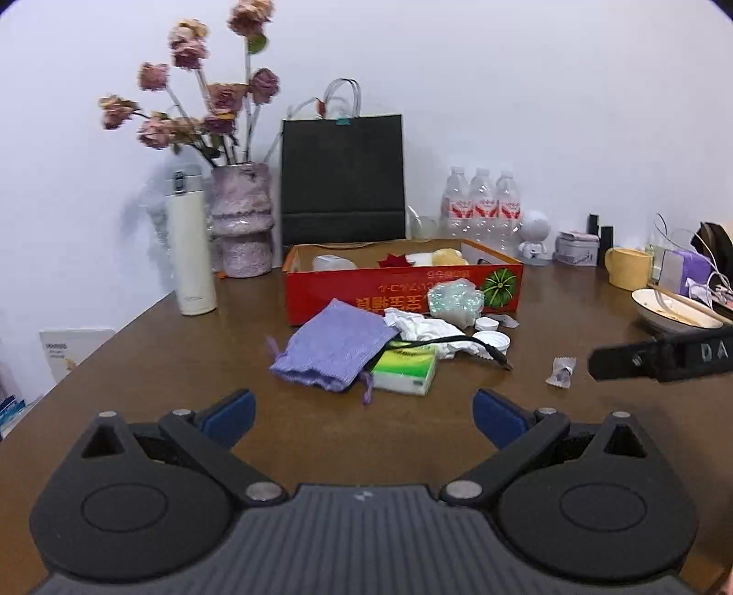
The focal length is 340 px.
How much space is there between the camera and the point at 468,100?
0.685m

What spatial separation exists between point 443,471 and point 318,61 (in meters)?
0.823

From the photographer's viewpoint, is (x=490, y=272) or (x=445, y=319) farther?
(x=490, y=272)

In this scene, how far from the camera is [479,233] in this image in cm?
76.0

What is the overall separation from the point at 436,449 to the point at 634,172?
1.061m

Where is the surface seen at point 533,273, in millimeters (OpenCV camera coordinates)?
(371, -76, 689)

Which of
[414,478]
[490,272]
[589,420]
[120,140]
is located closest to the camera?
[414,478]

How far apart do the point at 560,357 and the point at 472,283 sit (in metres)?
0.144

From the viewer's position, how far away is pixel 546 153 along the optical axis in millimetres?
731

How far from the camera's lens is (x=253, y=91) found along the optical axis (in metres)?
0.515

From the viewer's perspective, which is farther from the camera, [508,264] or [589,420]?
[508,264]

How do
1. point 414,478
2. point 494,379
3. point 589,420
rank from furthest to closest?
point 494,379
point 589,420
point 414,478

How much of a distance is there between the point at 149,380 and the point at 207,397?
8.8 centimetres

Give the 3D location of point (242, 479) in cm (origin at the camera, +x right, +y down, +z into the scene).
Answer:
(-2.6, 3.6, 6.2)

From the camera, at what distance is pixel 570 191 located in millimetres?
767

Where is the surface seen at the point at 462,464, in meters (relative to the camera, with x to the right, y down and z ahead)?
(0.064, 0.104, 0.205)

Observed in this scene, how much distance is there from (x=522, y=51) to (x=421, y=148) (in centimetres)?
42.0

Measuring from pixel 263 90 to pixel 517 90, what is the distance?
0.612 meters

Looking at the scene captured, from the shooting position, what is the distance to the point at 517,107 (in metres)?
0.690

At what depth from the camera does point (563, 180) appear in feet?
2.481

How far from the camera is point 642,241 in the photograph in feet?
2.678

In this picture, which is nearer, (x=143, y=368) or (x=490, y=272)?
(x=143, y=368)

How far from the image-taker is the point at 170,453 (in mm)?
79
